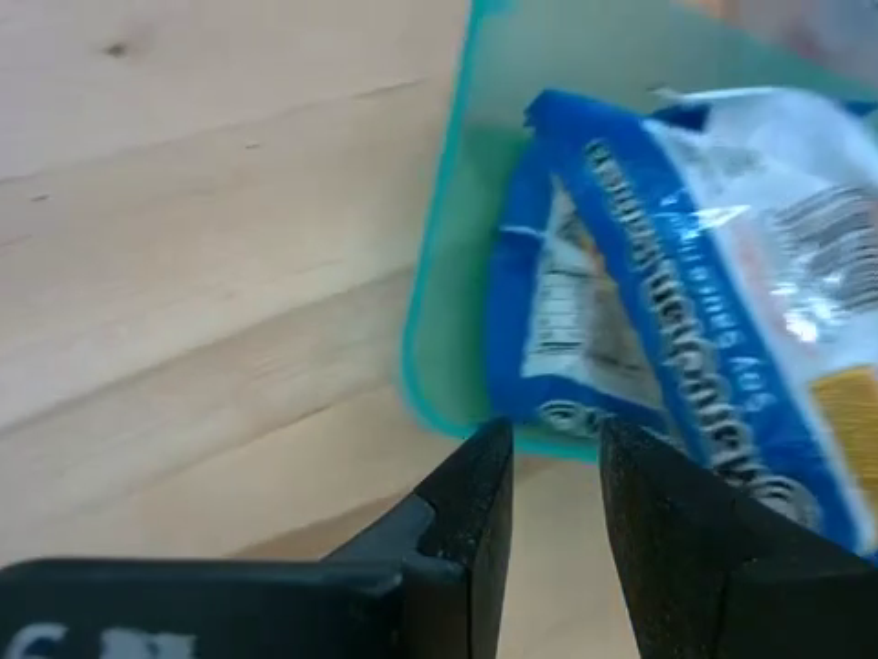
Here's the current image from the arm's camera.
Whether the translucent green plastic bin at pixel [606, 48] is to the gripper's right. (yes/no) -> Yes.
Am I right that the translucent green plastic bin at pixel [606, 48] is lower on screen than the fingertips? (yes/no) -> No.
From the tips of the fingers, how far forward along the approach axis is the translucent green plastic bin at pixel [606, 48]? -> 163 mm.
